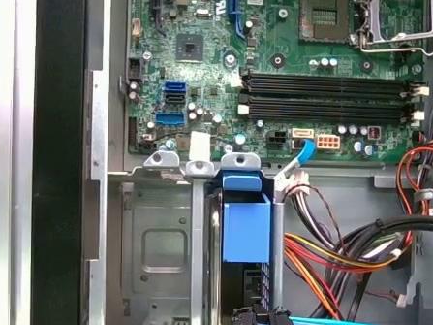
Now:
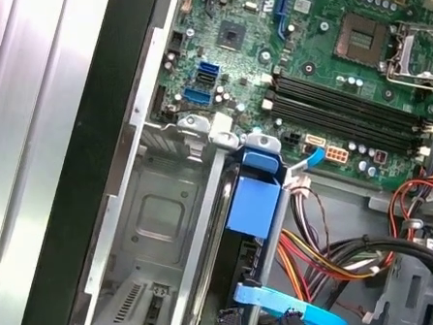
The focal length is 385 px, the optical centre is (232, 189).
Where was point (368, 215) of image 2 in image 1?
[377, 195]
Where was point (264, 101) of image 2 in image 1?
[240, 106]
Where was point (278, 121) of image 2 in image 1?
[259, 123]
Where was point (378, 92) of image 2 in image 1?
[355, 67]
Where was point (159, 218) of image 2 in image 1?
[164, 251]
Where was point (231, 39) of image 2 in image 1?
[191, 51]
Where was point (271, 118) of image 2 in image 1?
[252, 122]
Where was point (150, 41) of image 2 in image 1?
[92, 85]
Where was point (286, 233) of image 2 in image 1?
[294, 238]
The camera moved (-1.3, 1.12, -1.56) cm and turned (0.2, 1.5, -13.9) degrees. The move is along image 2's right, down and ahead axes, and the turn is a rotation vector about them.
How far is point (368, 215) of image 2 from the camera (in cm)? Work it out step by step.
In image 1: (377, 195)
Lens distortion: small
Without the rotation = (377, 195) rotated by (-0.2, -1.5, 13.9) degrees = (360, 229)
Parallax in y = 229 − 215 = 14 px
Pixels from centre = 229 − 189 = 40 px
Depth = (focal length × move down − pixels from centre × move ahead) / parallax = (385 × 1.12 − 40 × (-1.56)) / 14 = (431.2 − (-62.4)) / 14 = 493.6 / 14 = 35.3 cm
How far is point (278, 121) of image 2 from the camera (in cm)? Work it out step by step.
In image 1: (259, 123)
Lens distortion: small
Without the rotation = (259, 123) rotated by (-0.2, -1.5, 13.9) degrees = (264, 132)
Parallax in x = 264 − 278 = -14 px
Pixels from centre = 264 − 232 = 32 px
Depth = (focal length × move right − pixels from centre × move ahead) / parallax = (385 × (-1.3) − 32 × (-1.56)) / (-14) = (-500.5 − (-49.92)) / (-14) = -450.58 / (-14) = 32.2 cm
